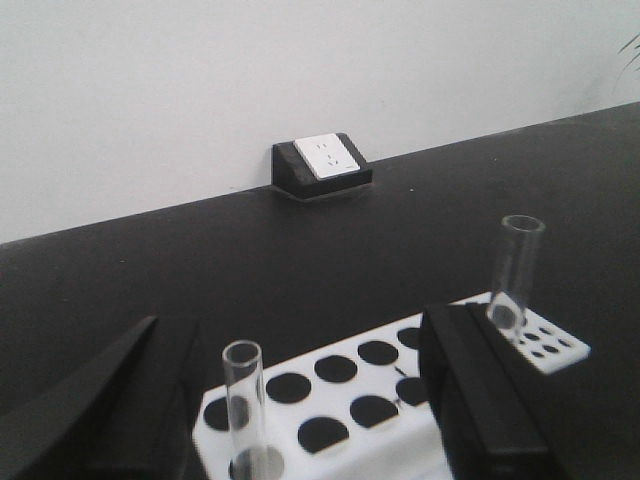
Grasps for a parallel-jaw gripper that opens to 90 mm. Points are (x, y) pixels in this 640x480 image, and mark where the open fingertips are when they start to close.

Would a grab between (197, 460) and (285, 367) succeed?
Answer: Yes

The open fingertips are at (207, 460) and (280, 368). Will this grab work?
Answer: Yes

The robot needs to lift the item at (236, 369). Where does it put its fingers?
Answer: [[202, 415], [289, 402]]

